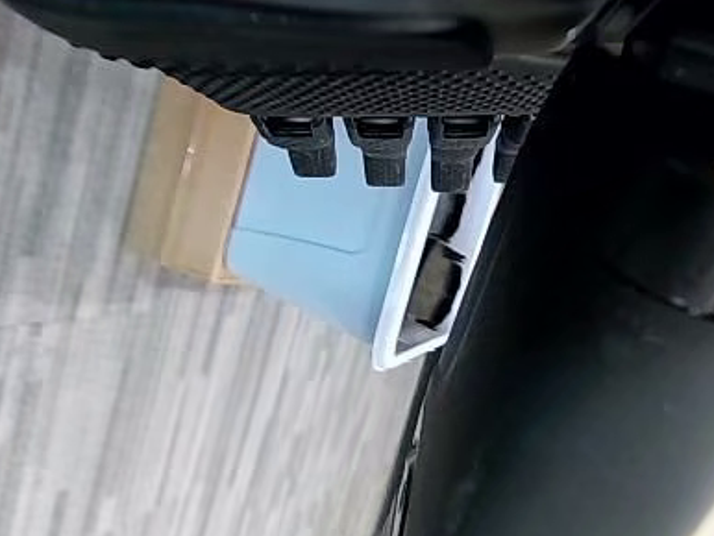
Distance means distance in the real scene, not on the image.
The distance from point (620,302) to point (156,126) is 95.0 centimeters.
From the viewpoint of this photo, point (698,496) is 5.6 centimeters away.
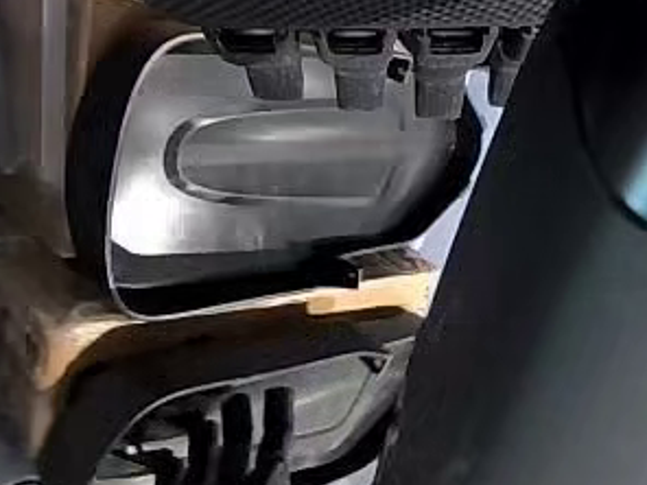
The distance from point (499,175) to point (79,171) is 28.9 centimeters.
From the viewpoint of this photo, point (79,171) is 31.9 centimeters away.
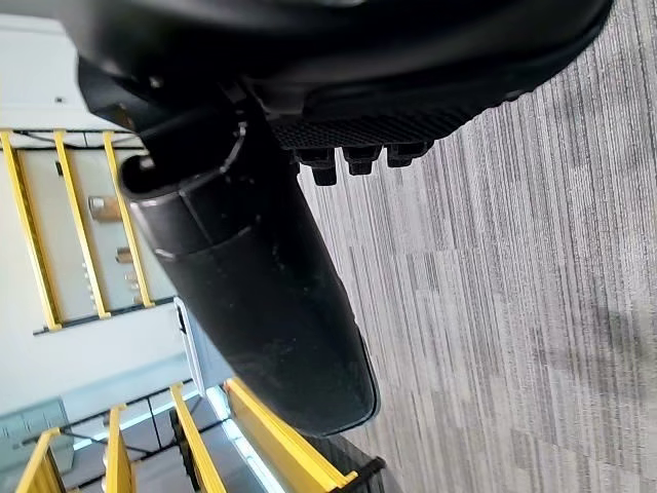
The distance from point (329,314) to point (432,228) is 78.6 centimeters.
From the viewpoint of this photo, point (262,377) is 7.1 centimeters away.
